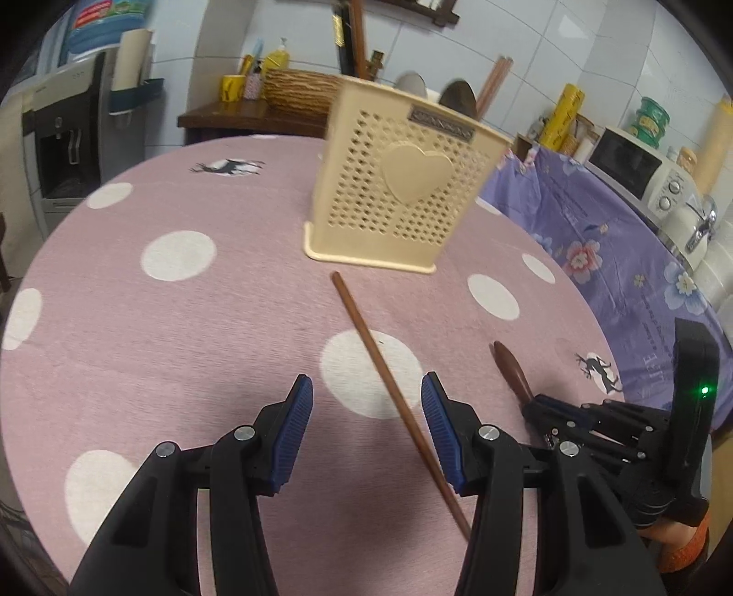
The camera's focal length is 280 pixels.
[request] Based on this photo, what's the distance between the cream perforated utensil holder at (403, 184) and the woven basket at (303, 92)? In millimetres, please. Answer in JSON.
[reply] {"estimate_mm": 641}
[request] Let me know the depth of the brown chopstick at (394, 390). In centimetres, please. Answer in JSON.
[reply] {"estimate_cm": 17.4}
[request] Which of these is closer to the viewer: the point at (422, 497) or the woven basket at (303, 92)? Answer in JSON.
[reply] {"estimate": "point at (422, 497)"}
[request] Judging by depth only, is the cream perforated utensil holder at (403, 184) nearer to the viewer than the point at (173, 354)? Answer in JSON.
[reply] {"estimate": false}
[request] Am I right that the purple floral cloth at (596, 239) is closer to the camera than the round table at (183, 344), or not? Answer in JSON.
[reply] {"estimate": false}
